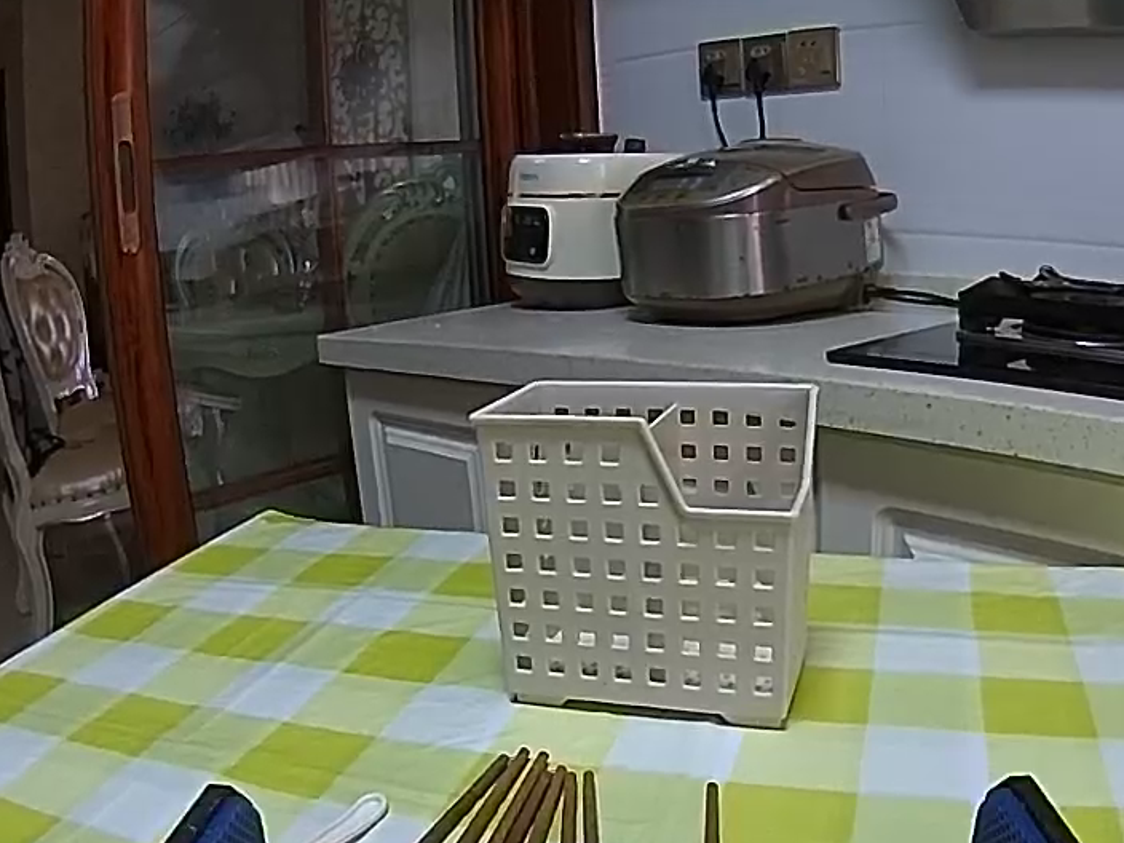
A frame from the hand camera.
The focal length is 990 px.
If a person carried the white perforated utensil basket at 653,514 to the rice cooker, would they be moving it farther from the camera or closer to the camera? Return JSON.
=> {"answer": "farther"}
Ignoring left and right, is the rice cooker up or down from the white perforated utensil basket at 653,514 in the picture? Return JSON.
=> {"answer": "up"}
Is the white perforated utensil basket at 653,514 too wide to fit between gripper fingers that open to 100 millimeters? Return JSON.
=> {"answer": true}
